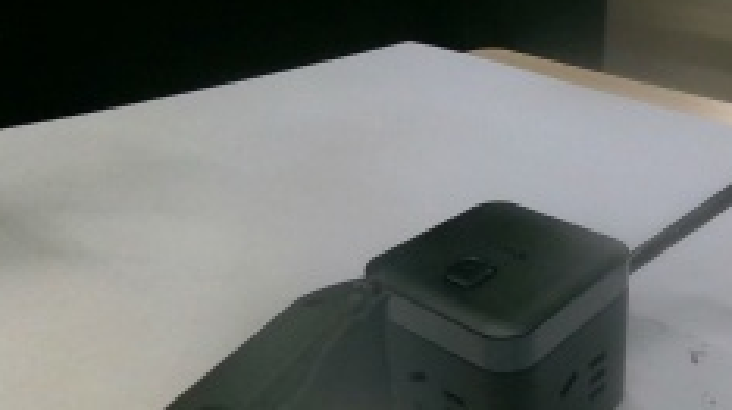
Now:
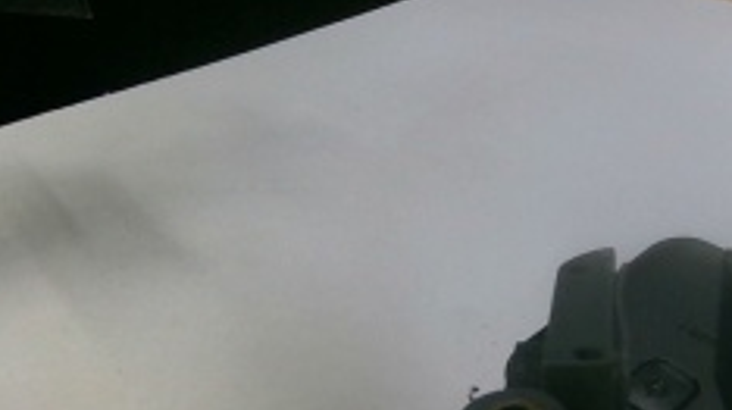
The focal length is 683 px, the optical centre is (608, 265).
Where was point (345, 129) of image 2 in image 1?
[228, 165]
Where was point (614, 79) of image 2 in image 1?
[471, 134]
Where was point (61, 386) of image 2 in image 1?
out of view
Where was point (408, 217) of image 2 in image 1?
[286, 228]
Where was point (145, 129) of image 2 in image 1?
[23, 161]
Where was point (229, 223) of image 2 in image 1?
[116, 232]
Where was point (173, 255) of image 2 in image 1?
[60, 255]
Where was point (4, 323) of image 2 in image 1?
out of view
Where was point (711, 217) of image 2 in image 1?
hidden
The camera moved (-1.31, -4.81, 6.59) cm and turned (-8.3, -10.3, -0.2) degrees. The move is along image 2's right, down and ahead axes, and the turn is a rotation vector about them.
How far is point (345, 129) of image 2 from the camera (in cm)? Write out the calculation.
Match in image 1: (228, 165)
Lens distortion: small
With the camera's turn undone = (228, 165) rotated by (8.3, 10.3, 0.2) degrees = (367, 72)
Shift in y = 72 - 129 = -57 px
Pixels from centre = 72 - 265 = -193 px
Depth = (focal length * move down - pixels from centre * move ahead) / shift = (683 * (-4.81) - (-193) * 6.59) / (-57) = (-3285.23 - (-1271.87)) / (-57) = -2013.36 / (-57) = 35.3 cm
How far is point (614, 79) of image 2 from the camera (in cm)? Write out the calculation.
Match in image 1: (471, 134)
Lens distortion: small
With the camera's turn undone = (471, 134) rotated by (8.3, 10.3, 0.2) degrees = (594, 31)
Shift in y = 31 - 79 = -48 px
Pixels from centre = 31 - 265 = -234 px
Depth = (focal length * move down - pixels from centre * move ahead) / shift = (683 * (-4.81) - (-234) * 6.59) / (-48) = (-3285.23 - (-1542.06)) / (-48) = -1743.17 / (-48) = 36.3 cm
